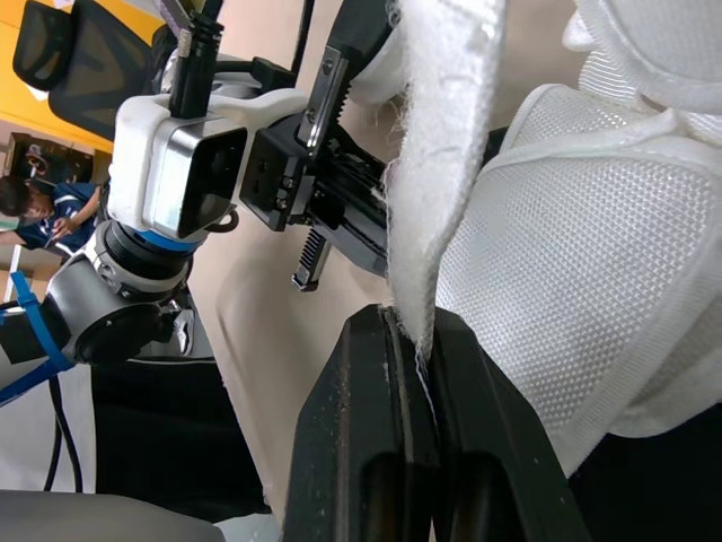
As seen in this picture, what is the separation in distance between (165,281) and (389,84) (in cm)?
19.9

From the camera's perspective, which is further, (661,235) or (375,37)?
(375,37)

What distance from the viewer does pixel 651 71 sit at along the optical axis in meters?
0.097

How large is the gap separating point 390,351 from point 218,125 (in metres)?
0.129

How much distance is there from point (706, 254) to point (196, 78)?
0.157 metres

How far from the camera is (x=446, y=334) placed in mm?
73

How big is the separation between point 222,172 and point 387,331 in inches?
4.98

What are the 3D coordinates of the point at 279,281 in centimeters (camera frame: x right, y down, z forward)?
(-5.8, 0.5, 30.6)

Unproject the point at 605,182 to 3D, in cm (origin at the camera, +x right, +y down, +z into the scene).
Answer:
(6.2, -2.4, 11.1)

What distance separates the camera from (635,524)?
122mm

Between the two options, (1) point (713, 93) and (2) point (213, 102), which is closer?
(1) point (713, 93)

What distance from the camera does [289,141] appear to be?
7.26 inches

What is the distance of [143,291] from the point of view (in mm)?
296

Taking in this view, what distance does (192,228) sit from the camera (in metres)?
0.170

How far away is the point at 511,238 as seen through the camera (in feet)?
0.430

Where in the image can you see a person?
(28, 209)

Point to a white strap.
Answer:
[446,134]

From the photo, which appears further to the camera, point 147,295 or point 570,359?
point 147,295

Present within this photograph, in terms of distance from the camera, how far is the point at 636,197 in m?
0.104
